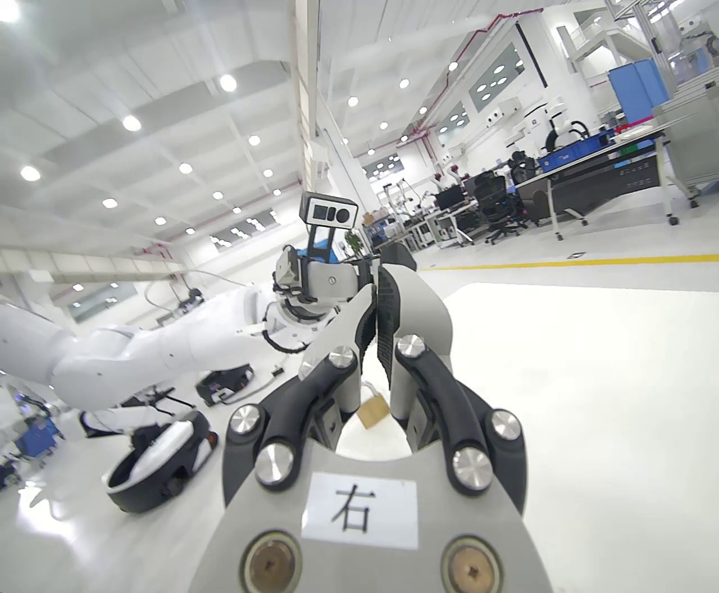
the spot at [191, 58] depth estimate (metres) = 3.014
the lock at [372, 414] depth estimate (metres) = 0.373
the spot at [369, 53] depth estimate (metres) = 4.097
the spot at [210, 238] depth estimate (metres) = 6.545
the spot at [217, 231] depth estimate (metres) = 6.589
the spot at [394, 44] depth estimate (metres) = 4.148
